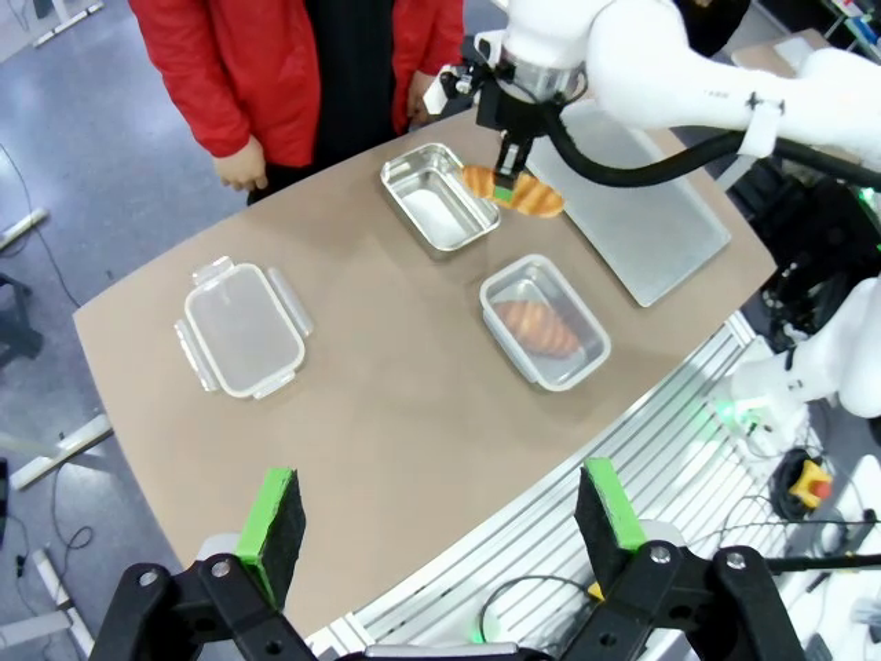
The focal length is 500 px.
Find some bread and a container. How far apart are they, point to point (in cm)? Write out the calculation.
Bread: at (537, 327), depth ≈ 75.0 cm
Container: at (530, 278), depth ≈ 76.0 cm
Offset in the image plane ≈ 7.5 cm
Depth offset = 76.0 - 75.0 = 1.0 cm
Total distance = √(offset in the image plane² + depth offset²) = √(7.5² + 1.0²) = 7.6 cm
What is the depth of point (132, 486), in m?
1.34
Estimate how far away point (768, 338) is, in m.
1.85
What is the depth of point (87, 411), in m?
1.38
